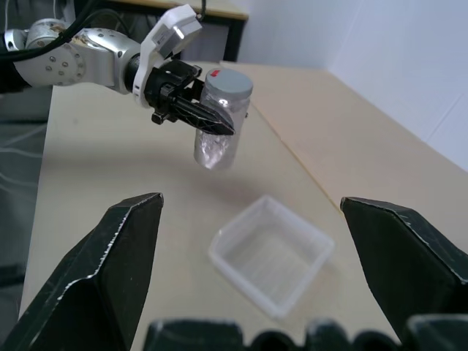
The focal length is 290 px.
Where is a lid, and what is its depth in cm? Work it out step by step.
Position in the image: (229, 83)
Edges: (206, 76), (251, 91)
Apparent size = √((251 − 206)² + (91 − 76)²) = 47 px
Actual size ≈ 5.1 cm
Distance from the camera = focal length × actual size / apparent size = 290 × 5.1 / 47 = 31.5 cm
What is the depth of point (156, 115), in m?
0.333
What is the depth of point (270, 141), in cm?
54.2
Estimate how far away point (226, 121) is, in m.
0.310
